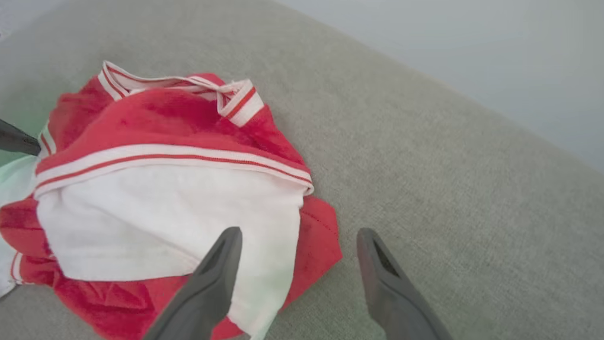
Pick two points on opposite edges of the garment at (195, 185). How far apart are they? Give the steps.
Real span ≈ 18.8 cm
Edge pixels: (105, 336), (254, 89)
Span in the image = sqrt((254 - 105)^2 + (336 - 89)^2) = 288 px
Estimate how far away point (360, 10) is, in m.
0.460
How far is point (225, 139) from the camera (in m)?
0.194
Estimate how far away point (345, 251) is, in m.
0.199
